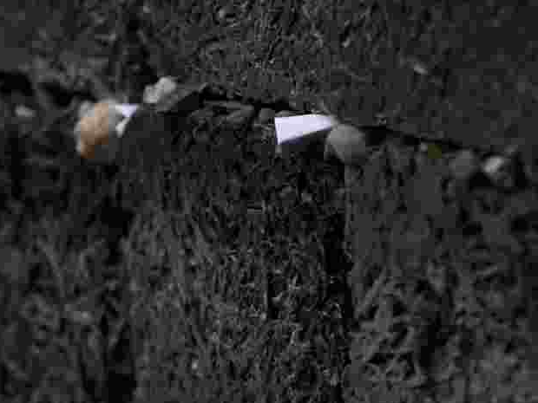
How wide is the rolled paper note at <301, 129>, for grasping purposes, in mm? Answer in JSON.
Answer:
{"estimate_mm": 21}
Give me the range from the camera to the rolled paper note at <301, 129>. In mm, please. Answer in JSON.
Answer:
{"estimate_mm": 1310}
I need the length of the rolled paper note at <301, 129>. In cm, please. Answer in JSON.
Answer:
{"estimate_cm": 4.5}
